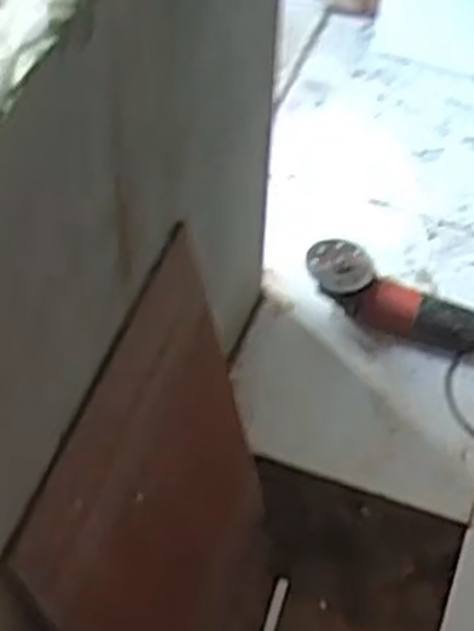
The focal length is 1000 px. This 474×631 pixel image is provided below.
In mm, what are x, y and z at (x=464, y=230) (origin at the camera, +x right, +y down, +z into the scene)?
(365, -134, 1599)

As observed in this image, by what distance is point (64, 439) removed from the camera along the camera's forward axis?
82.0cm

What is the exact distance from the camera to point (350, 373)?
55.98 inches

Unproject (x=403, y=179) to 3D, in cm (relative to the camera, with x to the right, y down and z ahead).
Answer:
(27.6, -22.2, 166.0)

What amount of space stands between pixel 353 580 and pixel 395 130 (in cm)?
84.3

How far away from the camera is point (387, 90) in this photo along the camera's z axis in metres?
1.828

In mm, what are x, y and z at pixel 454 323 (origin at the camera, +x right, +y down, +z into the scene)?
(309, 12, 1412)

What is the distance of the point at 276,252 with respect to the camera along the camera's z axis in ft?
5.088

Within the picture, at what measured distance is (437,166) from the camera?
1.702 m

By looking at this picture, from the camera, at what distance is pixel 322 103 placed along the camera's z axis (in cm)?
181.7

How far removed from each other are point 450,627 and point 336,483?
0.231 metres

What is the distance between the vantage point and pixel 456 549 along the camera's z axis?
1.260 metres

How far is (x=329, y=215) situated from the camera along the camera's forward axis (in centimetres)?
157.8

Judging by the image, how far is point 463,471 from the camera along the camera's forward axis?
1.308 m
